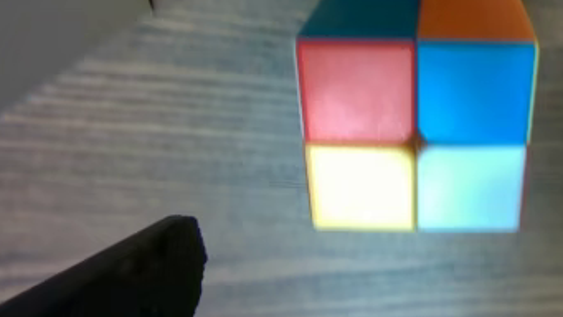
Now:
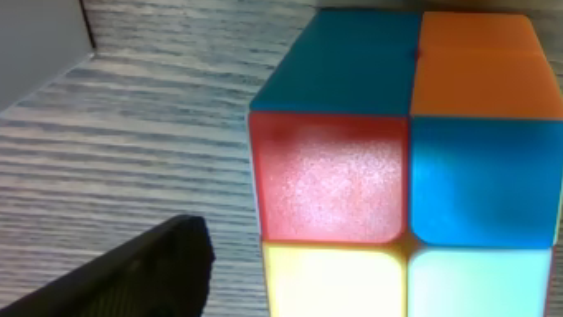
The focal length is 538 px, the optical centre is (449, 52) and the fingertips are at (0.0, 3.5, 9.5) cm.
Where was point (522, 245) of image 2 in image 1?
[502, 141]
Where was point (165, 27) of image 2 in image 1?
out of view
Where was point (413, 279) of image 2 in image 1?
[420, 171]
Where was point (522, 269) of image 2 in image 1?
[503, 161]
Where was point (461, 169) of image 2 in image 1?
[455, 82]
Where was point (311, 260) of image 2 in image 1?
[342, 156]
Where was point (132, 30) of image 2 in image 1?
out of view
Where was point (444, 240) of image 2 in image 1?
[444, 138]
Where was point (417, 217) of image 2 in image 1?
[423, 121]
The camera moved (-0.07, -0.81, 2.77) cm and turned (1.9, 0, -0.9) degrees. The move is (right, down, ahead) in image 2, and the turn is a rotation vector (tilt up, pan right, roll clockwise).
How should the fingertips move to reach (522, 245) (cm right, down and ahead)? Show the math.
Same point in image 1: (502, 141)
Lens distortion: small
With the camera's turn undone = (502, 141) rotated by (-1.9, 0, 0.9) degrees = (501, 160)
Parallax in y = 160 - 245 = -85 px
Pixels from centre = 160 - 52 = 108 px
Depth = (focal length · move down - pixels from centre · move ahead) / parallax = (538 · (-0.81) - 108 · 2.77) / (-85) = (-435.78 - 299.16) / (-85) = -734.94 / (-85) = 8.6 cm
Right of the camera = (x - centre x) · depth / focal length = (522 - 449) · 8.6 / 538 = 1.2 cm
Down from the camera = (y - centre y) · depth / focal length = (245 - 52) · 8.6 / 538 = 3.1 cm
Offset = (right, down, depth) - fingertips = (1.2, 3.1, 8.6) - (0.0, 3.5, 9.5) = (1.2, -0.4, -0.9) cm
If I closed now, would that point be between the fingertips? yes
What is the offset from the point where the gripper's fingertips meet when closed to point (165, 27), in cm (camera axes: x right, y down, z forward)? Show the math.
Same point in image 1: out of view, so can't triangulate
Estimated depth ≈ 12.7 cm
Right of the camera = (x - centre x) · depth / focal length = (165 - 449) · 12.7 / 538 = -6.7 cm
Down from the camera = (y - centre y) · depth / focal length = (27 - 52) · 12.7 / 538 = -0.6 cm
Offset = (right, down, depth) - fingertips = (-6.7, -0.6, 12.7) - (0.0, 3.5, 9.5) = (-6.7, -4.1, 3.2) cm
If I closed now, would that point be between the fingertips? no
